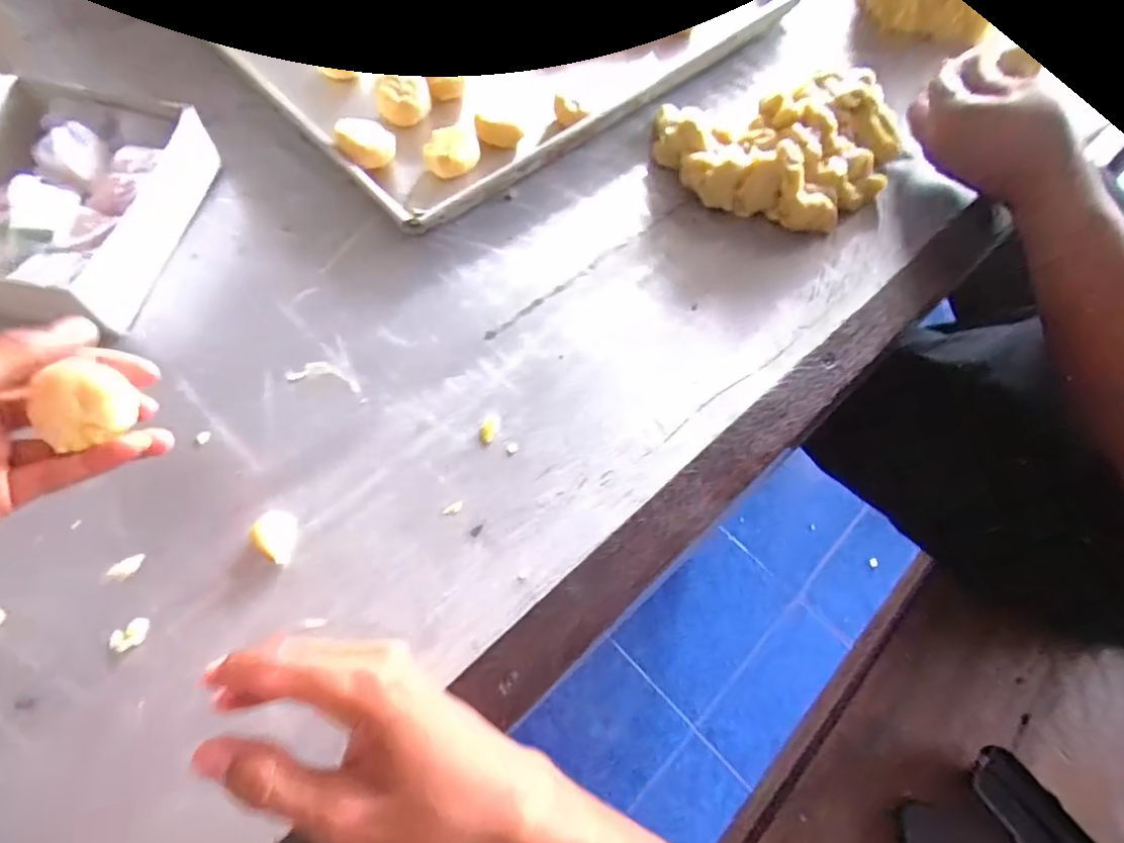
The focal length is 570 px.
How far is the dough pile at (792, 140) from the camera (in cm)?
46.2
